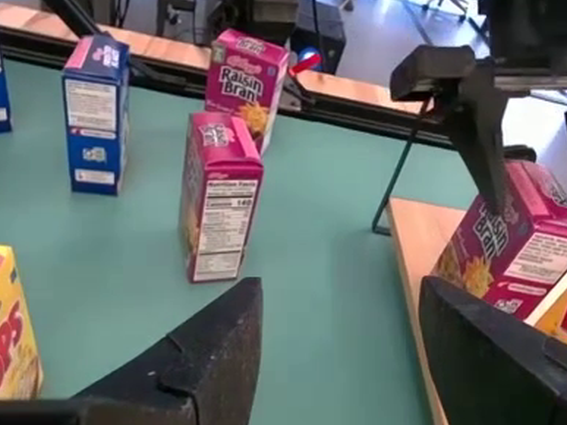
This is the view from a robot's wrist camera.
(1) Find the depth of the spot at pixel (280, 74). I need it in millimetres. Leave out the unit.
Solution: 492
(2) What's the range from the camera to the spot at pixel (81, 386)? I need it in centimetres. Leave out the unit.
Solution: 31.5
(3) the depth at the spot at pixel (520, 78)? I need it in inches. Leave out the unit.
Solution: 10.6
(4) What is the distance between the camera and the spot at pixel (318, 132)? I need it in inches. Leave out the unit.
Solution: 25.2
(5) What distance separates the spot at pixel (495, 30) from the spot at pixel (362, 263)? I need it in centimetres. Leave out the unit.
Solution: 24.3
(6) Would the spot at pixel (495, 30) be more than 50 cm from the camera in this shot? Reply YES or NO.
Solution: NO
